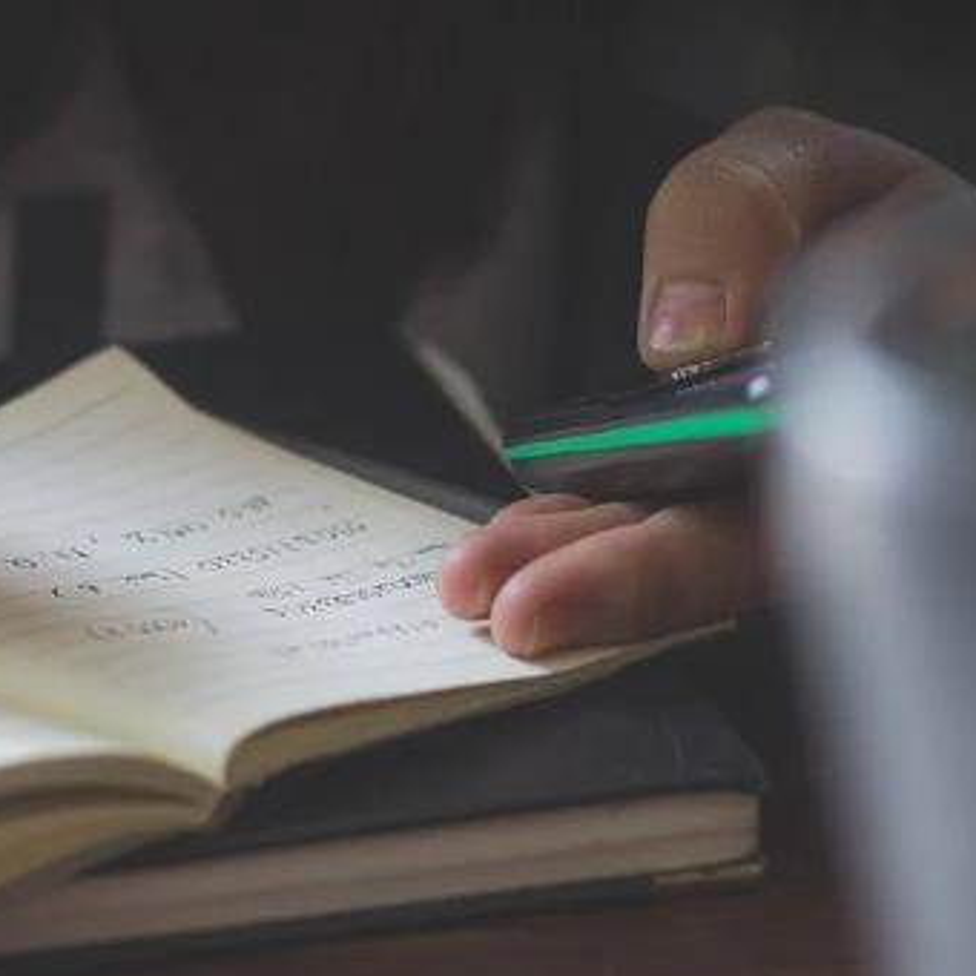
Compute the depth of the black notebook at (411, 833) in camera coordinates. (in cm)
58.0 centimetres
